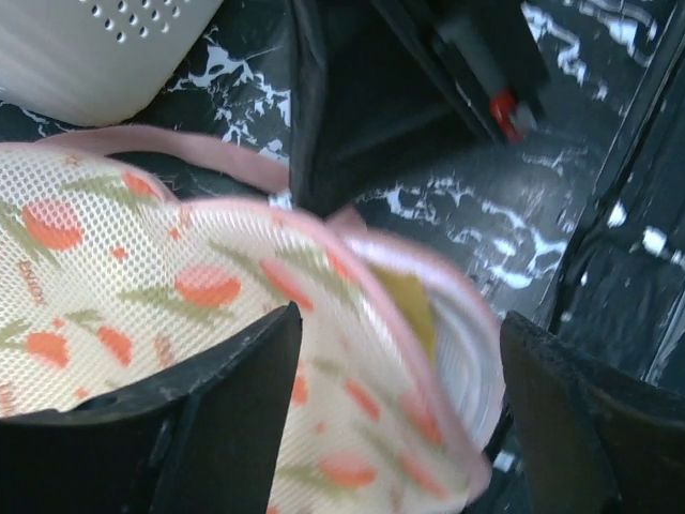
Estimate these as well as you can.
Query: If the left side of the image is trimmed away right up to the gripper, is the pink strap located at (199, 149) removed?
Result: yes
Query: If this photo were cropped to just its right half, would most of the bag located at (117, 275) survive the crop?
Result: no
Query: In a horizontally flipped, selfie-style version of this photo, is the white perforated plastic basket located at (73, 58) on the right or left?
Result: right
